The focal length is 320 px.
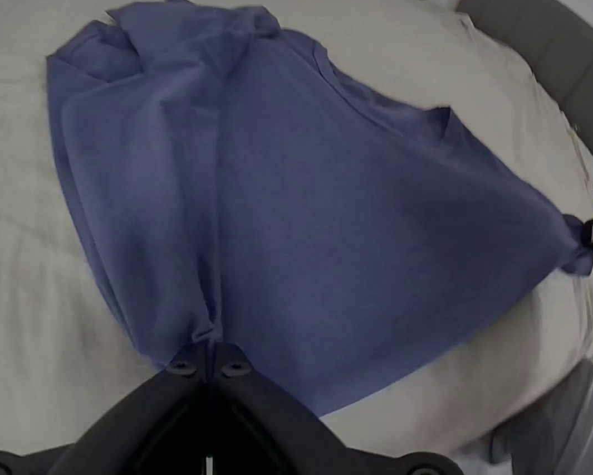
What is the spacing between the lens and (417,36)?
514 millimetres

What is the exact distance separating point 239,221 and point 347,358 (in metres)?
0.093

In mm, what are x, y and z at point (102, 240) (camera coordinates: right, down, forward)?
(-94, 3, 135)

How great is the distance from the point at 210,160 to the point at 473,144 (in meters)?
0.301

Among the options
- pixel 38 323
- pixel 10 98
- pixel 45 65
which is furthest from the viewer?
pixel 45 65

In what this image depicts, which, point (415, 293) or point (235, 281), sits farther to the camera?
point (415, 293)

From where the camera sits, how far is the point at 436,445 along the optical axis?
6.29 inches

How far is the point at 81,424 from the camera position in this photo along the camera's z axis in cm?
10.1

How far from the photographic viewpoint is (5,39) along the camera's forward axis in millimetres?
183

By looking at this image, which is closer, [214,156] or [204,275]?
[204,275]

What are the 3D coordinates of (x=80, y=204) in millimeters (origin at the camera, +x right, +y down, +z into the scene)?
(-115, -17, 141)

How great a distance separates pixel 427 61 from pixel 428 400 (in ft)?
1.587

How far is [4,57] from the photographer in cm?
17.2

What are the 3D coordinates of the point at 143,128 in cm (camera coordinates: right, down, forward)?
(-8.8, -6.5, 16.2)

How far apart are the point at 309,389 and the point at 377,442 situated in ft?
0.181

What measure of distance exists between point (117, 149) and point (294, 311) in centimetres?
13.4

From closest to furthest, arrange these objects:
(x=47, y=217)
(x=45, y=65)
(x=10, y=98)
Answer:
(x=47, y=217), (x=10, y=98), (x=45, y=65)

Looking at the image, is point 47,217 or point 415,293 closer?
point 47,217

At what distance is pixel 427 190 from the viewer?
24.1 centimetres

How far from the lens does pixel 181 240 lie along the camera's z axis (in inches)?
5.76

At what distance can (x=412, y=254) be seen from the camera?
0.207m

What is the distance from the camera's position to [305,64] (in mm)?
263

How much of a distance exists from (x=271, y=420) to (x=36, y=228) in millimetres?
155
